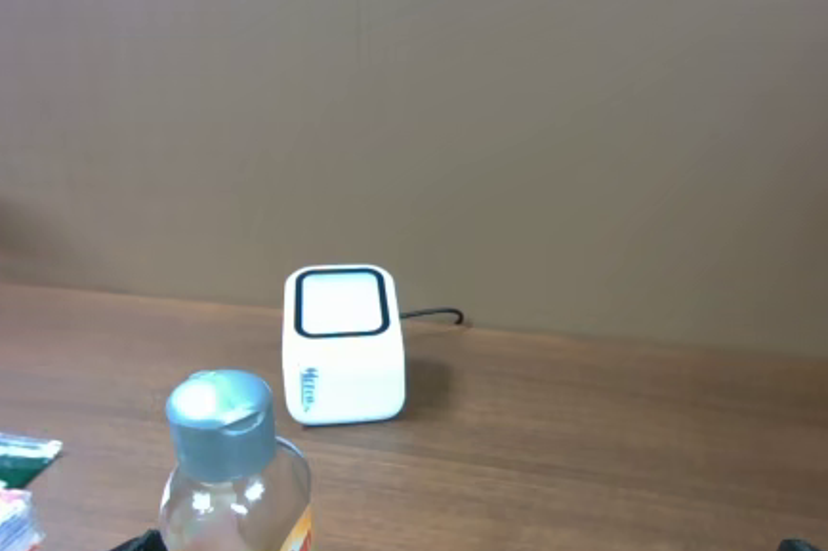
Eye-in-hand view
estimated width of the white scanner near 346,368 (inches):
3.5
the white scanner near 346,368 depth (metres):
0.454
